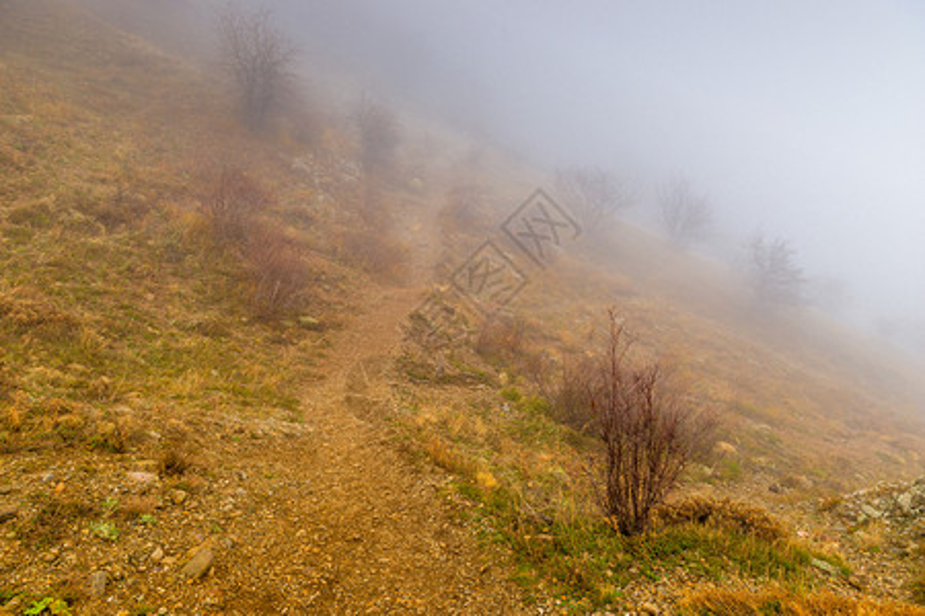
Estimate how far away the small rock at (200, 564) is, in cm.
353.1
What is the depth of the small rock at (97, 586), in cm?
306.9
